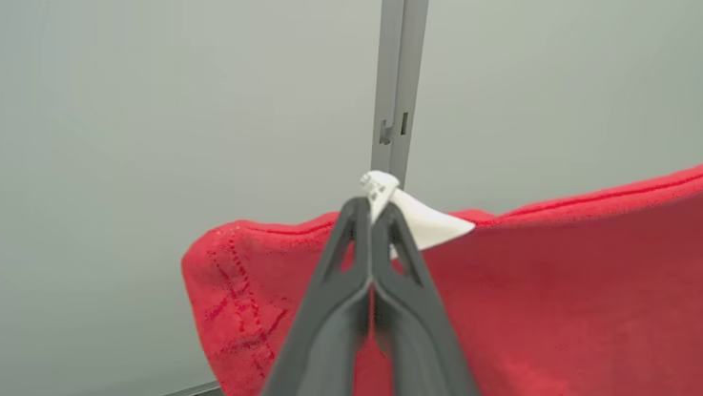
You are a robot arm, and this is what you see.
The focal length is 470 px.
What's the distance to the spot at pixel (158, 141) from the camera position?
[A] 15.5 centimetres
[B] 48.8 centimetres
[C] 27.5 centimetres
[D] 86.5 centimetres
B
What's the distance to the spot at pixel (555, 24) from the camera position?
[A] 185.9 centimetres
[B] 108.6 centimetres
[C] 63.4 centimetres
C
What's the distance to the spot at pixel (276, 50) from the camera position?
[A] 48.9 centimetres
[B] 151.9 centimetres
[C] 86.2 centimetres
A
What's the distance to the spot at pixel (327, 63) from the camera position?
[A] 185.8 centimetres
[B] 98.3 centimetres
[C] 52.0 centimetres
C
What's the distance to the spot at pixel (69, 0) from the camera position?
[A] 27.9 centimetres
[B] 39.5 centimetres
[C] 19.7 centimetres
B
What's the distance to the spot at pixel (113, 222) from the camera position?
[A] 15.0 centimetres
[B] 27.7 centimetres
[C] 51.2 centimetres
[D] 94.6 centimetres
C
